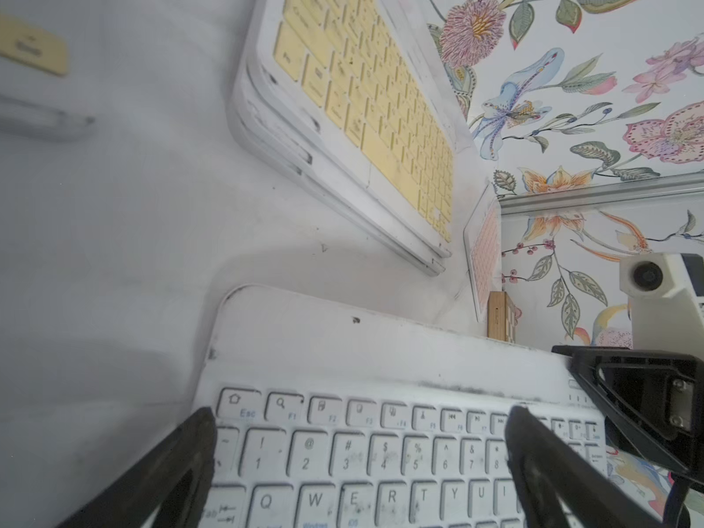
Question: is the spot at pixel (x=42, y=427) further away than 0.04 m from cam
(yes/no)
Answer: Yes.

Question: Which is closest to the camera between the spot at pixel (x=621, y=342) and the spot at pixel (x=651, y=259)?
Answer: spot at pixel (x=651, y=259)

Question: Identify whichever of the spot at pixel (x=411, y=356) and the spot at pixel (x=419, y=166) lies farther from the camera.
Answer: spot at pixel (x=419, y=166)

